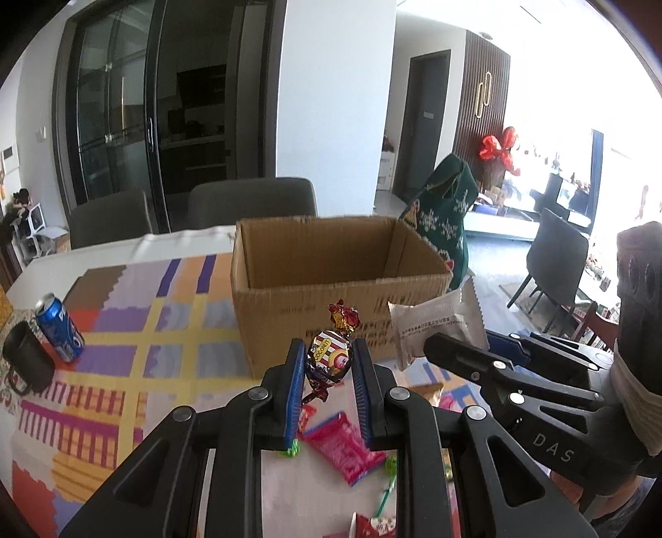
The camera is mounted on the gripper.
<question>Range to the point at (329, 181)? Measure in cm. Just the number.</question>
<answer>139.3</answer>
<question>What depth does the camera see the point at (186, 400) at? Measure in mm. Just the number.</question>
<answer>262</answer>
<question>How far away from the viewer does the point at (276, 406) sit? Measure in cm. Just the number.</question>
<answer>7.7</answer>
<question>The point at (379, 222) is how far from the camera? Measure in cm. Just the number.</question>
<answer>36.6</answer>
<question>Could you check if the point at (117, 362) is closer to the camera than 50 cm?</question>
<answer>yes</answer>
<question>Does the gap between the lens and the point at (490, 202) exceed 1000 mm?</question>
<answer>yes</answer>
